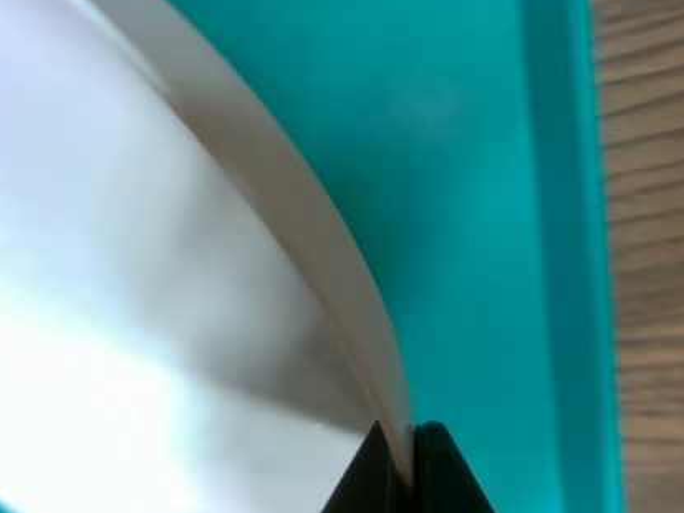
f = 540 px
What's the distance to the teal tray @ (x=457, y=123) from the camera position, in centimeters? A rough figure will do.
I'd estimate 17 cm.
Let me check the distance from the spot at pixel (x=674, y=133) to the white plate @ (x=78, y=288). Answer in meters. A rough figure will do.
It's about 0.18 m.
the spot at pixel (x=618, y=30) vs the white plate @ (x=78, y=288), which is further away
It would be the spot at pixel (x=618, y=30).
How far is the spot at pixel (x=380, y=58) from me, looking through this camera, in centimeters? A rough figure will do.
It's roughly 17 cm from the lens.
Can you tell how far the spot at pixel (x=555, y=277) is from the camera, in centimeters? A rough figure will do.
17 cm, roughly.
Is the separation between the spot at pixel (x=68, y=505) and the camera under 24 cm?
yep
